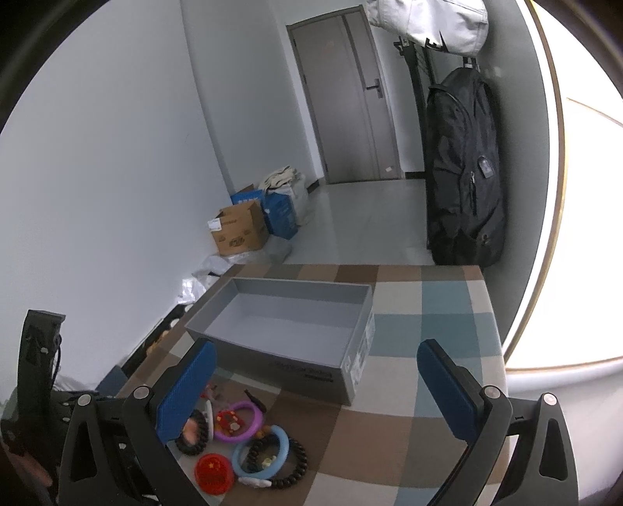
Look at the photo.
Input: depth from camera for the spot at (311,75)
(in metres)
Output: roughly 1.86 m
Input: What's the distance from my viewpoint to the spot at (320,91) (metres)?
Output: roughly 1.96 m
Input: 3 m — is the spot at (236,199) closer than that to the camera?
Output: yes
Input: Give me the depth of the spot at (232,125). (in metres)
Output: roughly 1.32 m
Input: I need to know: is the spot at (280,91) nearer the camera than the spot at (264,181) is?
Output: no
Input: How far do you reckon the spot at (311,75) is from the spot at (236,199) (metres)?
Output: roughly 1.70 m
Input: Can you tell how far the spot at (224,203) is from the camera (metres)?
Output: roughly 1.33 m
